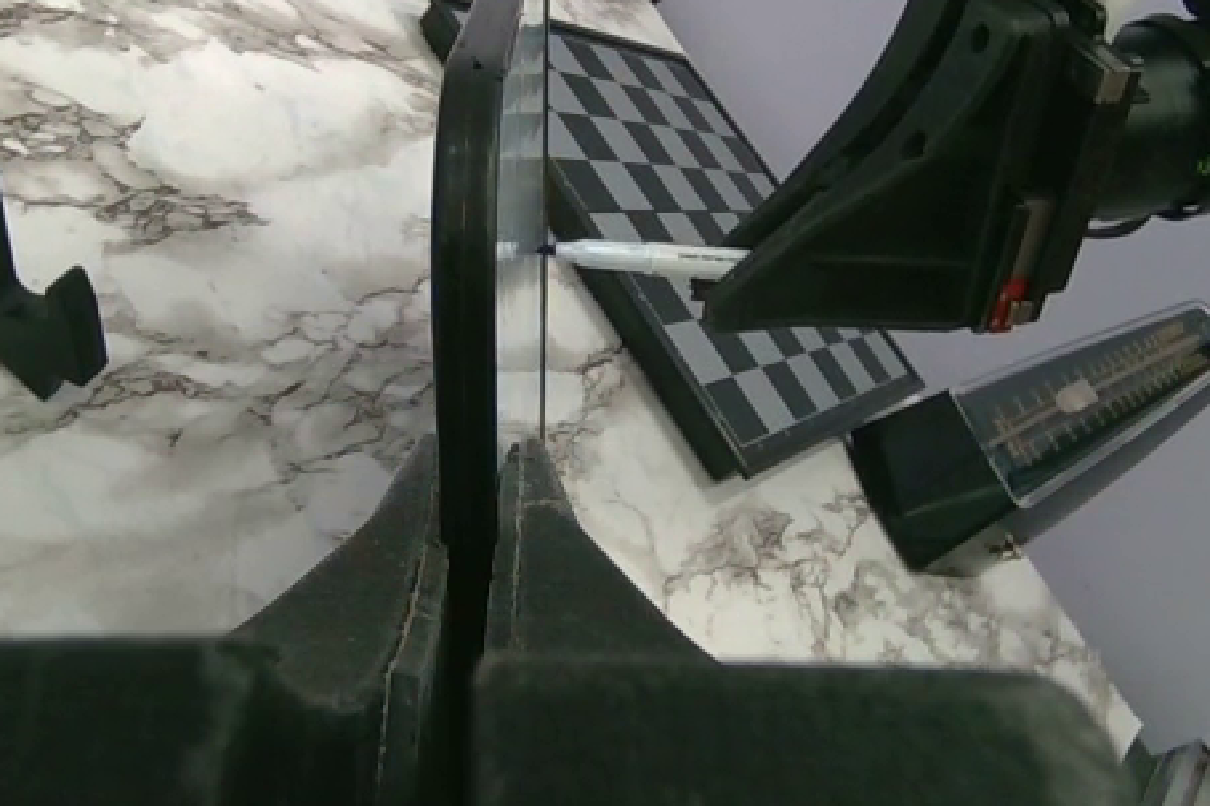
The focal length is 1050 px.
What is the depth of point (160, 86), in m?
0.40
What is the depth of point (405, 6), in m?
0.59
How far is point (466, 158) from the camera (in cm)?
9.9
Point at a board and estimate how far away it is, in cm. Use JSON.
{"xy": [482, 192], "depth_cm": 9.9}
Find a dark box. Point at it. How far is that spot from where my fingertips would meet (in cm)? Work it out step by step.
Where the fingertips would meet: pixel (486, 466), depth ≈ 14.9 cm
Dark box: pixel (1046, 432), depth ≈ 56.9 cm
Ahead = object depth - fingertip depth = 56.9 - 14.9 = 42.0 cm
Right of the fingertips ≈ 28.9 cm
Down from the fingertips ≈ 3.5 cm
Straight-line distance = sqrt(ahead^2 + right^2 + down^2) = sqrt(42.0^2 + 28.9^2 + 3.5^2) = 51.1 cm
